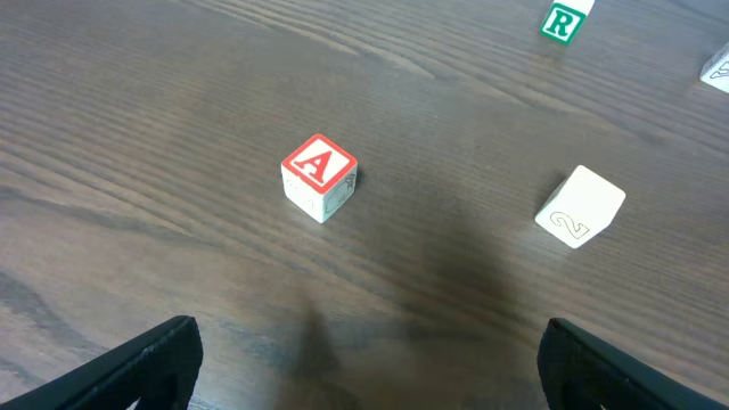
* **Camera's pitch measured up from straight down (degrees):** 31
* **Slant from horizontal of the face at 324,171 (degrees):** 1
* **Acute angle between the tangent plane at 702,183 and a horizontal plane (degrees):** 0
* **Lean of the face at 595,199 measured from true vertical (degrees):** 85
